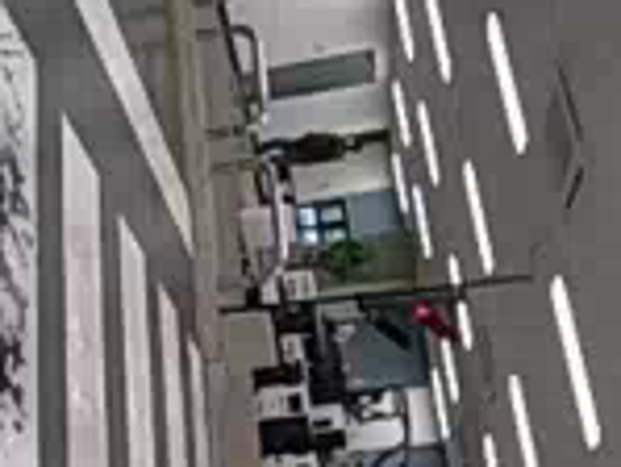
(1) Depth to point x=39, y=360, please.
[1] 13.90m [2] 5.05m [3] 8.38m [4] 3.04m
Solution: [4] 3.04m
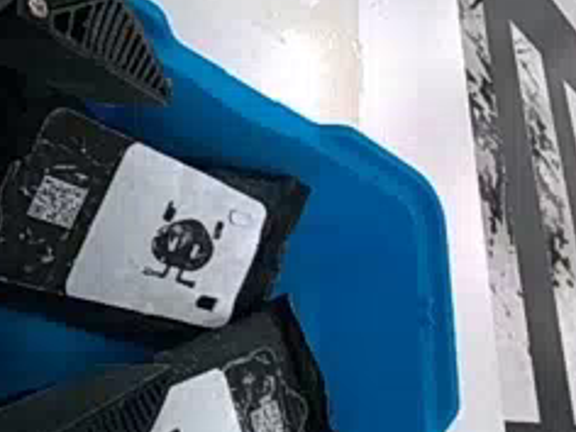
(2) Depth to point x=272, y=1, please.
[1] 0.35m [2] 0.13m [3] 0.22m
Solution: [1] 0.35m
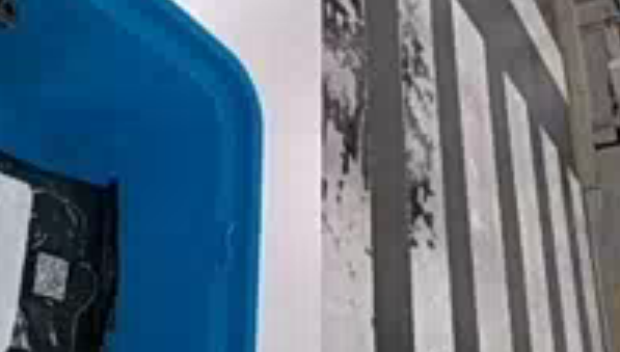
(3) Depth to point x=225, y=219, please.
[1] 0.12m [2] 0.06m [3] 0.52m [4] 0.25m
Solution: [4] 0.25m
